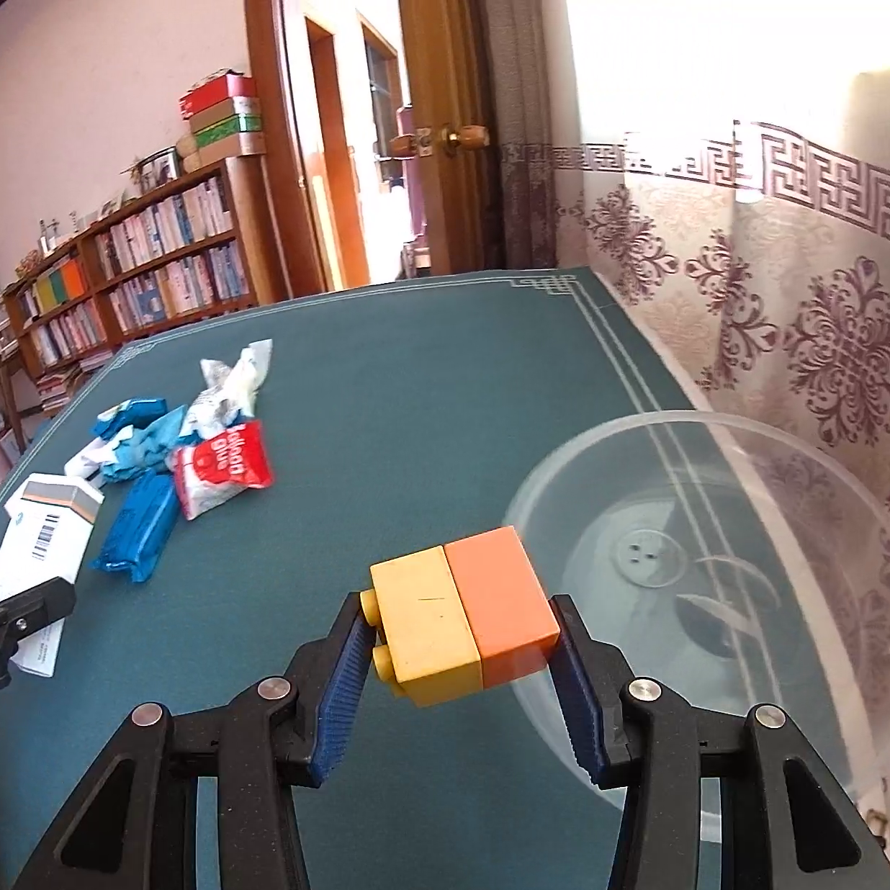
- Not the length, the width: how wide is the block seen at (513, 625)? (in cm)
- ~1.8 cm
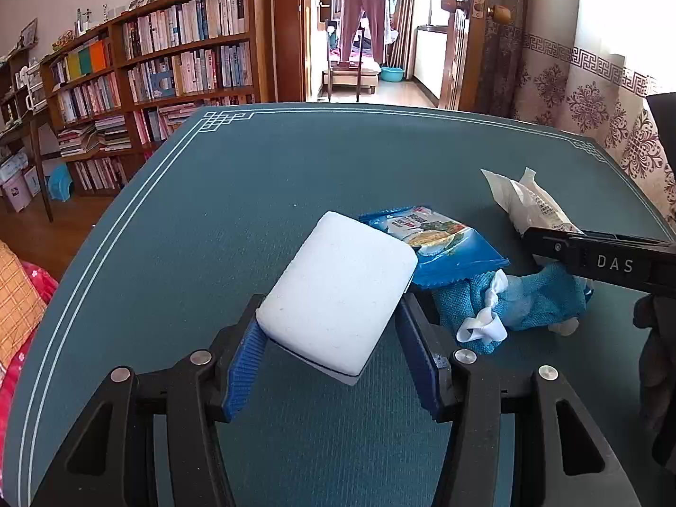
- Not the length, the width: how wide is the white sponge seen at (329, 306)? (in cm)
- ~4.3 cm
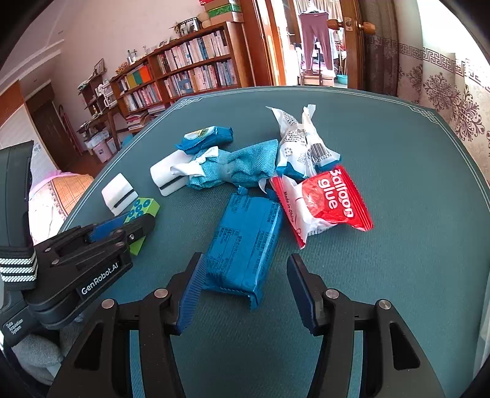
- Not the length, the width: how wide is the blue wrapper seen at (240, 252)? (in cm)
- ~4.7 cm
